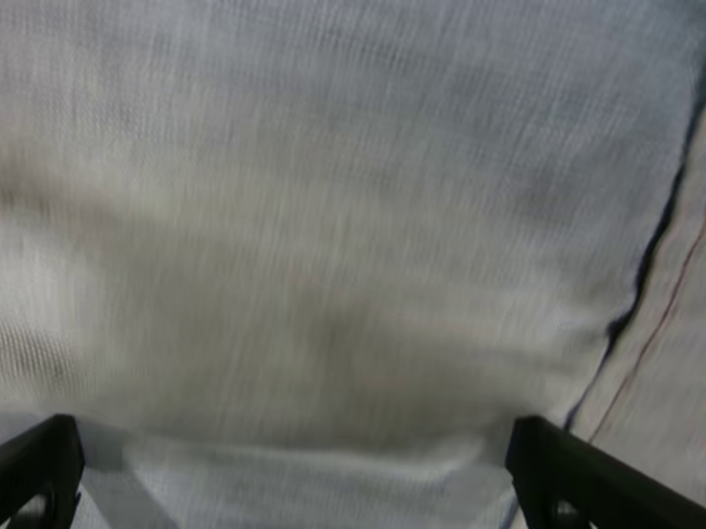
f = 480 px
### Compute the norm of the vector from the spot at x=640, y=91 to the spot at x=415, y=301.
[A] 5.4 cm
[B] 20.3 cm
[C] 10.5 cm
[A] 5.4 cm

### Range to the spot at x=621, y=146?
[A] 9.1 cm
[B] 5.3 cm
[A] 9.1 cm

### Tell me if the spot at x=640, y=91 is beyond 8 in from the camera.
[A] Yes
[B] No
[B] No

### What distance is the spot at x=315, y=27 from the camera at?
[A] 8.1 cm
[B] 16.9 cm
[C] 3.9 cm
[A] 8.1 cm

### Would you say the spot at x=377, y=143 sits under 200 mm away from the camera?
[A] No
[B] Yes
[B] Yes

